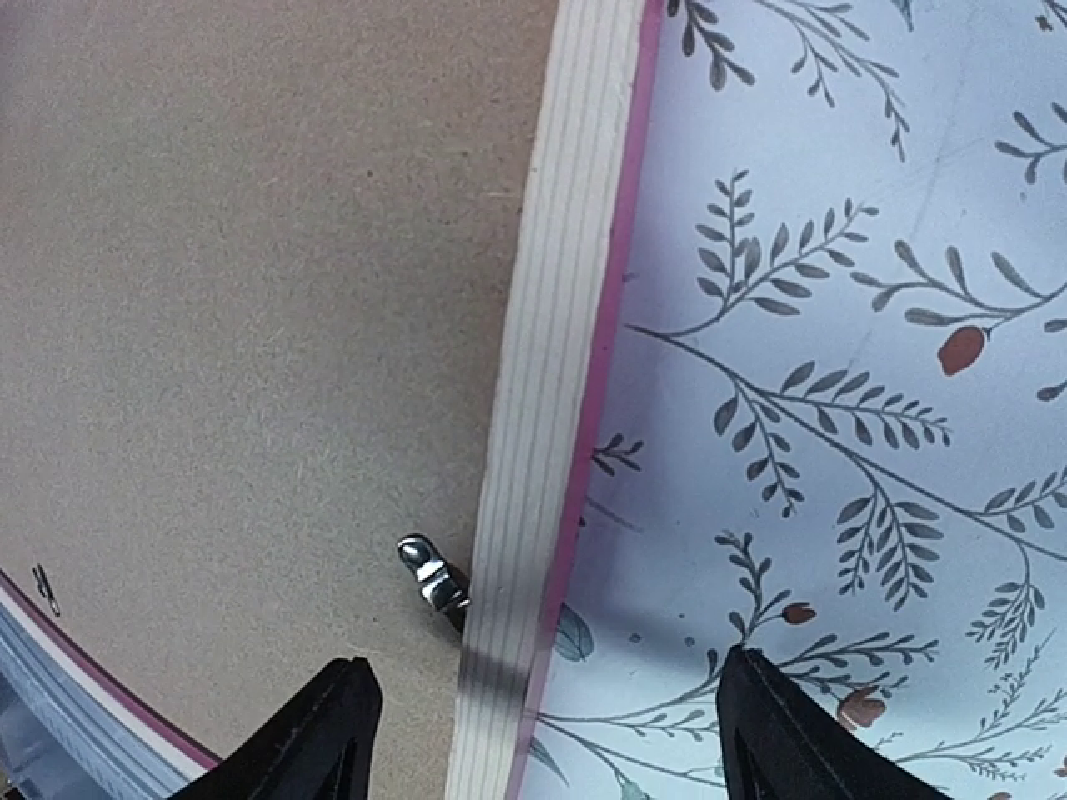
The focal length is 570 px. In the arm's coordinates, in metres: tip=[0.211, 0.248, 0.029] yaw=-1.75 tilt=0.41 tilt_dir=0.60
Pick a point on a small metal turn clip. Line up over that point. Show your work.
Small metal turn clip: pixel (442, 584)
Spot straight below the gripper: (574, 627)
Gap right in the image ≈ -0.028 m
Gap up in the image ≈ 0.008 m
Image right, in the arm's axes = (cos(yaw), sin(yaw)) = (cos(-1.75), sin(-1.75)) = (-0.178, -0.984)
Image up, in the arm's axes = (-sin(yaw), cos(yaw)) = (0.984, -0.178)
Move = gap right × image right + gap up × image up = -0.028 × (-0.178, -0.984) + 0.008 × (0.984, -0.178) = (0.013, 0.026) m
New position = tip + move = (0.211, 0.248) + (0.013, 0.026) = (0.224, 0.274) m
Distance to move = √(0.013² + 0.026²) = 0.029 m
Lined up before moving (within 0.02 m)? 0.029 ≥ 0.02, so no
